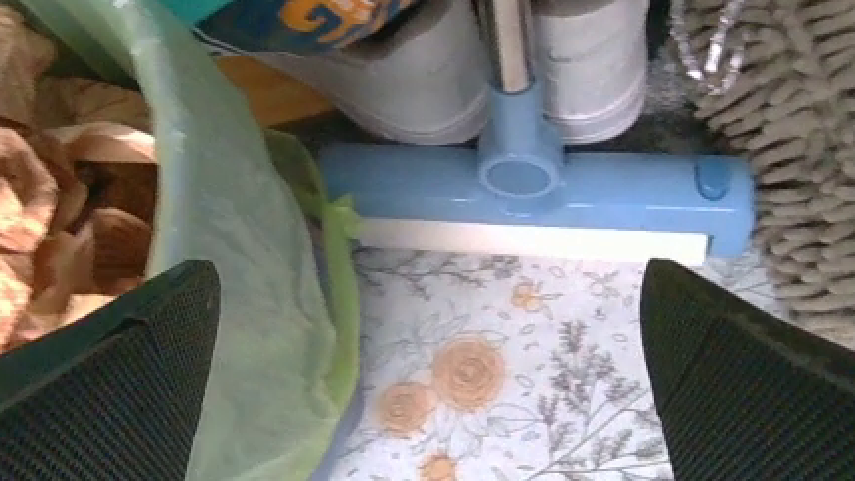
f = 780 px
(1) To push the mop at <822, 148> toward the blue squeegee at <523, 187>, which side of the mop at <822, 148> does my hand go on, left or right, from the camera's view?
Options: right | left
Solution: right
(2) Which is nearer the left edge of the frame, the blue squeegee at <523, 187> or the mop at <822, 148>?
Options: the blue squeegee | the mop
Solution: the blue squeegee
